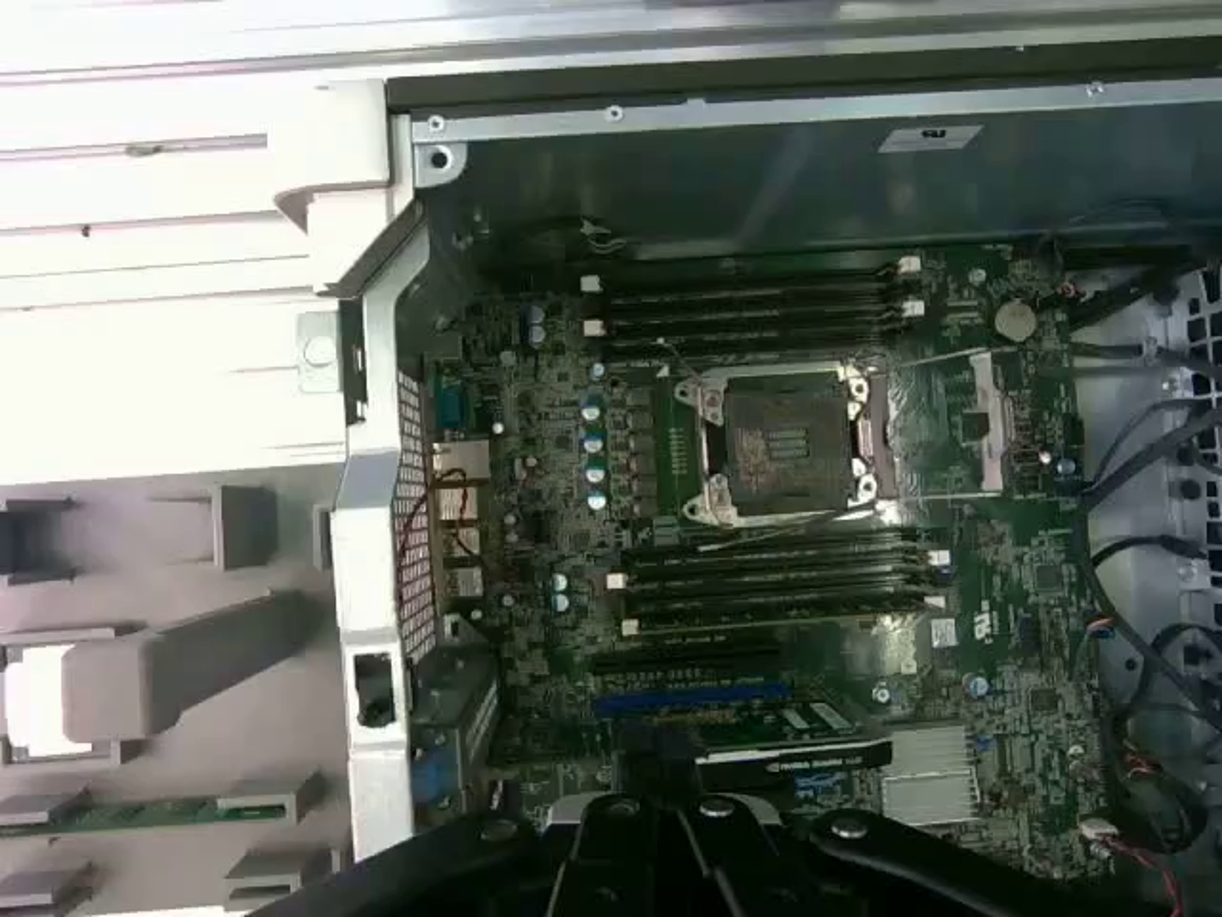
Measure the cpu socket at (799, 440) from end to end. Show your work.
Actual span ≈ 8.8 cm
Endpoints: (700, 449), (883, 434)
Span in pixels = √((883 - 700)² + (449 - 434)²) = 184 px
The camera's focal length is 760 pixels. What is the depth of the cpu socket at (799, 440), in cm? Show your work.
Depth = focal length · actual span / span in pixels = 760 · 8.8 / 184 = 36.3 cm
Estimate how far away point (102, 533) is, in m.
0.363
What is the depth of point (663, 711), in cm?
34.5
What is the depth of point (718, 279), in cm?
36.3
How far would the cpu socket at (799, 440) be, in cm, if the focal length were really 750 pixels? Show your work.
Depth = focal length · actual span / span in pixels = 750 · 8.8 / 184 = 35.9 cm
